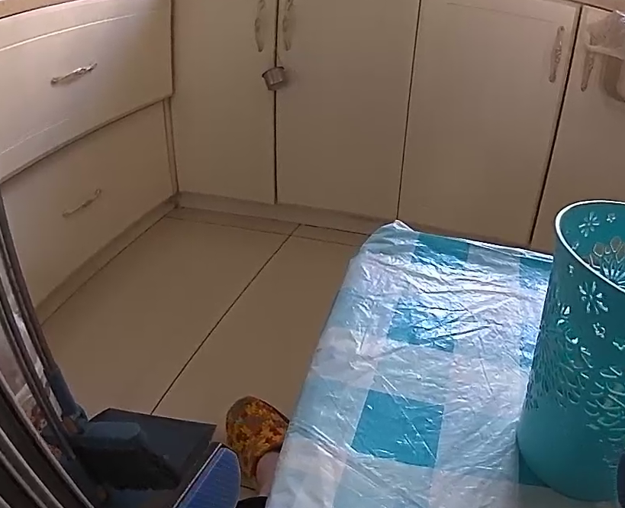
Which one's nearer, pixel [36, 345] or pixel [478, 367]? pixel [478, 367]
What's the camera depth reading for the worktop at [399, 369]? approx. 0.34 m
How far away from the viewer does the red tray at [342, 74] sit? This image doesn't seem to have a red tray in it.
